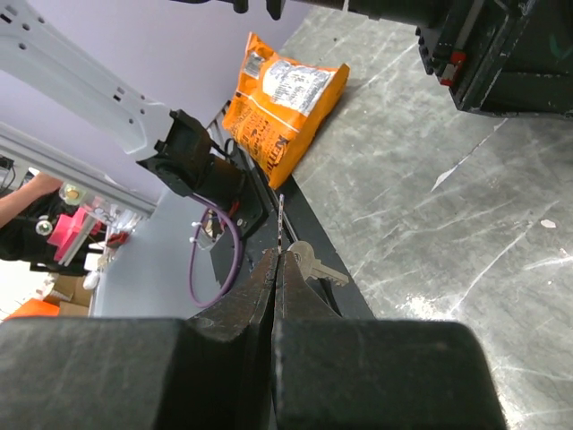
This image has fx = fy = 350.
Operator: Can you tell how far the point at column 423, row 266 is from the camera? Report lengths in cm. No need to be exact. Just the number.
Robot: 27
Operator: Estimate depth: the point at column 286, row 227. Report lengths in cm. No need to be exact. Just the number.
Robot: 42
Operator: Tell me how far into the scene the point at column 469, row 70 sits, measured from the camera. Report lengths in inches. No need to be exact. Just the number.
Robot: 8
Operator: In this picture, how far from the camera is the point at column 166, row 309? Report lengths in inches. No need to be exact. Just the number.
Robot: 21
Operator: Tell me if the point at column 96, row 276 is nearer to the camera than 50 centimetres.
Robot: No
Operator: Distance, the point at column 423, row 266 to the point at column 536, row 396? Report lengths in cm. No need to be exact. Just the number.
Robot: 10
